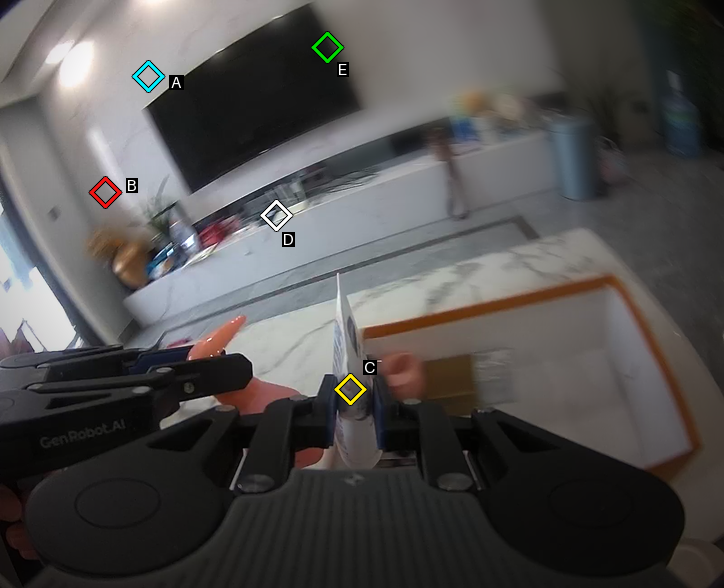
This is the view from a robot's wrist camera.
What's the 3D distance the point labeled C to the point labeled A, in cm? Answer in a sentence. Taking depth into account, the point labeled C and the point labeled A are 247cm apart.
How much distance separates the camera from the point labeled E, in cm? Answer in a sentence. The camera sees the point labeled E at a depth of 137cm.
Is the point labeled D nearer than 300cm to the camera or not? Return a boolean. true
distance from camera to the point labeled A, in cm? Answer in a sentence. From the lens, the point labeled A is about 152cm away.
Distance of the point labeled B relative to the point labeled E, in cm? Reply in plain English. Straight-line distance, the point labeled E to the point labeled B: 202cm.
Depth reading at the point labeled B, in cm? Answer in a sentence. From the look of it, the point labeled B is 204cm from the camera.
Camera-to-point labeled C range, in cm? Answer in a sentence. The distance between the lens and the point labeled C is 12cm.
